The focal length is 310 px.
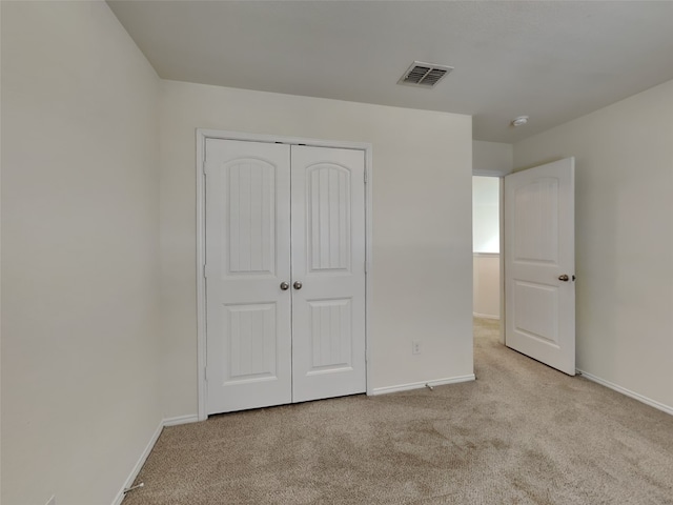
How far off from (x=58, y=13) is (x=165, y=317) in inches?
63.9

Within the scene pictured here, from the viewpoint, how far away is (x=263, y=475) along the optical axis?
1644mm

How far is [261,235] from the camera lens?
226 cm

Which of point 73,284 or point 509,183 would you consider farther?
point 509,183

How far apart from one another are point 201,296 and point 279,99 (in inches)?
60.3

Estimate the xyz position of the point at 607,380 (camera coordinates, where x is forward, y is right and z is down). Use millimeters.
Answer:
(2646, 2309, 1090)

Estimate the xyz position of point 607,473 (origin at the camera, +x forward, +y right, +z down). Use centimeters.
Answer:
(162, 142, 116)

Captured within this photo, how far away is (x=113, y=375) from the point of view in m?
1.45

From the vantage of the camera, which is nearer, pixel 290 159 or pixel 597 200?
pixel 290 159

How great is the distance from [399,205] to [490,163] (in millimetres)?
1635

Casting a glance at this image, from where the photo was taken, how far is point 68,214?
3.78 ft

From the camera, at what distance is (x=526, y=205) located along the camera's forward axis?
3.22m

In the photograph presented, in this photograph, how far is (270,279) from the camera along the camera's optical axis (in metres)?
2.29

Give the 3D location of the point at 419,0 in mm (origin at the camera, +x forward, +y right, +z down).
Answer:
(1416, 377, -1149)

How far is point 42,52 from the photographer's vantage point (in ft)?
3.40

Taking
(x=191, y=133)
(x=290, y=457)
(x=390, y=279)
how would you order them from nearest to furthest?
1. (x=290, y=457)
2. (x=191, y=133)
3. (x=390, y=279)

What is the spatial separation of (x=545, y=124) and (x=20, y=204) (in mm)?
3772

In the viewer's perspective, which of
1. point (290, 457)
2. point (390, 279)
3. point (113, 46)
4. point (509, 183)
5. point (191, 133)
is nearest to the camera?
point (113, 46)

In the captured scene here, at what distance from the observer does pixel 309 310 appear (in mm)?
2393

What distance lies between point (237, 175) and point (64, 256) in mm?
1259

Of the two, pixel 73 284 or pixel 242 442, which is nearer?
pixel 73 284

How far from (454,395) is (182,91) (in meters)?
3.04

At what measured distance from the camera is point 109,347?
1421mm
